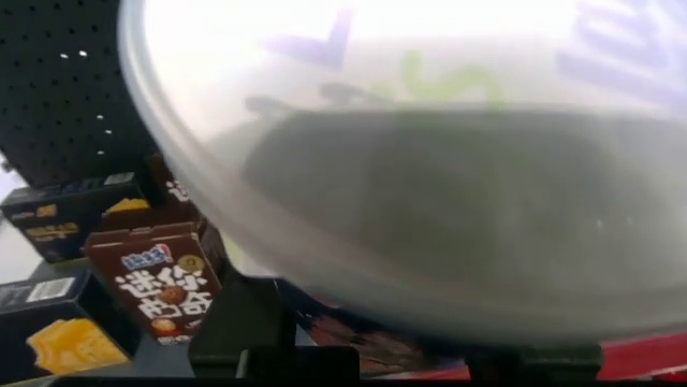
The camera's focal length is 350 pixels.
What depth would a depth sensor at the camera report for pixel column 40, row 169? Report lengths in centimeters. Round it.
45
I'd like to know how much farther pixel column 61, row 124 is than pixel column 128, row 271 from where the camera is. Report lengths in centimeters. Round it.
14
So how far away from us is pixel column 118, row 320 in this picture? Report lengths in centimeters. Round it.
33
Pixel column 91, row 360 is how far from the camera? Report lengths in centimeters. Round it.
33
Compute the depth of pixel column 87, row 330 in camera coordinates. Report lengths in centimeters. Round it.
31
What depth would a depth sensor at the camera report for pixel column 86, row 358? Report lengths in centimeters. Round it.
33
